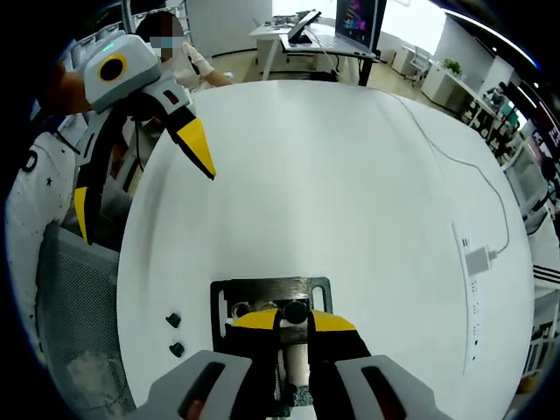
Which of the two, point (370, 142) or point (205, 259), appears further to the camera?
point (370, 142)

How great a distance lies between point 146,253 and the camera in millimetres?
213

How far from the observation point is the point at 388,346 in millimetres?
171

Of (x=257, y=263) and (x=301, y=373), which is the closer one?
(x=301, y=373)

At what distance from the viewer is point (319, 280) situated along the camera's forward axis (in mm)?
204

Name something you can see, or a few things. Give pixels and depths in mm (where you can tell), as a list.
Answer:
- black rubber stopper (295,311): 136 mm
- white power strip (477,262)
- dark grey vise (224,302)

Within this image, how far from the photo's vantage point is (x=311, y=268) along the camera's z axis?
0.214m

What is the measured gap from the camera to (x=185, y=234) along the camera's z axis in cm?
22.7

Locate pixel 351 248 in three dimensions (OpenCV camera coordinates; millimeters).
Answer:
(80, 34, 224)

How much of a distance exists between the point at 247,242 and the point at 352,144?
24.4 centimetres

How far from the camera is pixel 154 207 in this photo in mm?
243

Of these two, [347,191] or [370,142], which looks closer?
[347,191]

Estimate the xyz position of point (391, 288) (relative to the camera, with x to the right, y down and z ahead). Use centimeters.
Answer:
(13.4, 8.6, 20.3)

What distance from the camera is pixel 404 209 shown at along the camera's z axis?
249 millimetres

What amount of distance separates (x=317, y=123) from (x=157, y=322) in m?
0.421

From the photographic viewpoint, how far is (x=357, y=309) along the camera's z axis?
0.194 metres

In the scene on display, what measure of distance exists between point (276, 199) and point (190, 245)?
13.3 cm

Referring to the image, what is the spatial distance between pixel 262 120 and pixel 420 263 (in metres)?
0.369
